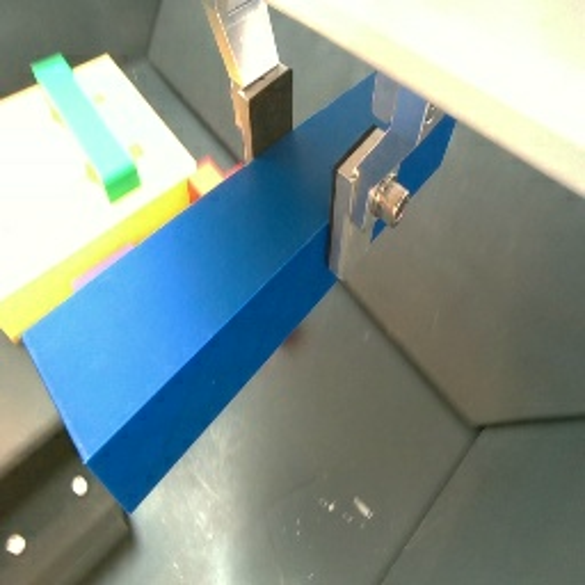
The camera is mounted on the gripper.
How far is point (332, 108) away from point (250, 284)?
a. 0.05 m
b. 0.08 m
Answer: b
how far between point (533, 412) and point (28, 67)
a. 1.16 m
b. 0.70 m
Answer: b
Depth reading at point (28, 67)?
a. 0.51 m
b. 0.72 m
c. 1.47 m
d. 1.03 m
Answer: a
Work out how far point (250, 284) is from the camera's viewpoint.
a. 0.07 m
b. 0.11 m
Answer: b
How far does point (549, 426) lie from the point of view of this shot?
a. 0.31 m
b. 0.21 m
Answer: a
